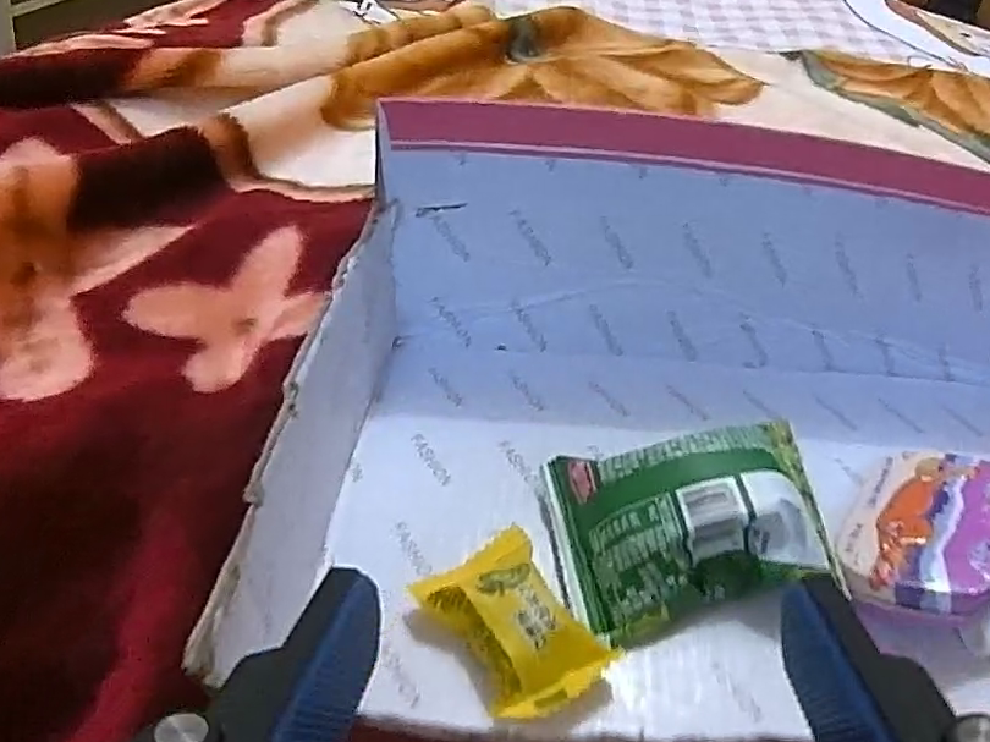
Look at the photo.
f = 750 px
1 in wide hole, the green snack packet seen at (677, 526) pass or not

No.

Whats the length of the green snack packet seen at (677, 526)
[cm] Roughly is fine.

I'd put the green snack packet seen at (677, 526) at 7 cm.

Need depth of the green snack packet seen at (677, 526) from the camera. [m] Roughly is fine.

Looks like 0.17 m.

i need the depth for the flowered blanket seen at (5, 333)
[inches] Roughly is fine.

That's 9 in.

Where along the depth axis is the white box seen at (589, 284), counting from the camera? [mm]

About 249 mm from the camera.

